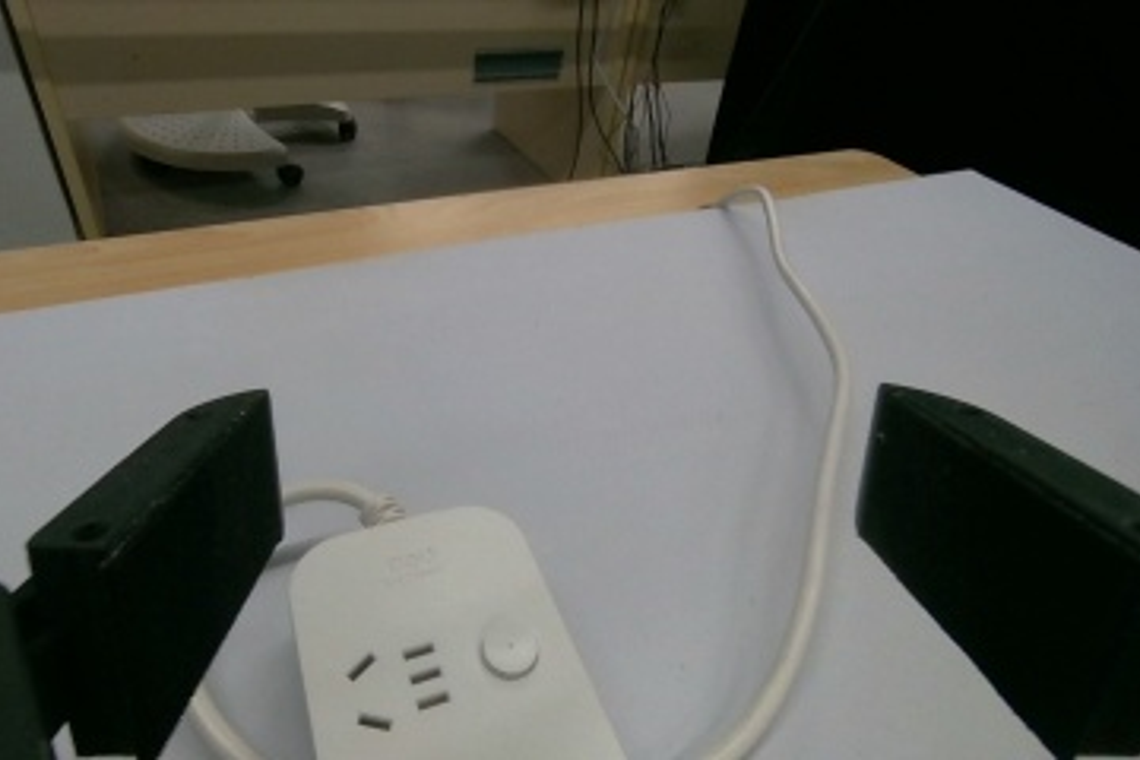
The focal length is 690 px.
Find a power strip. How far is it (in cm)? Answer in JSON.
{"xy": [444, 672], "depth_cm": 16.9}
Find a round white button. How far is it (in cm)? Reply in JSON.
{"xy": [511, 644], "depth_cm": 17.4}
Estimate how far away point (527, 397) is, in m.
0.31
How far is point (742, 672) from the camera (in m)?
0.22
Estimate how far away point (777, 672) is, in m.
0.20
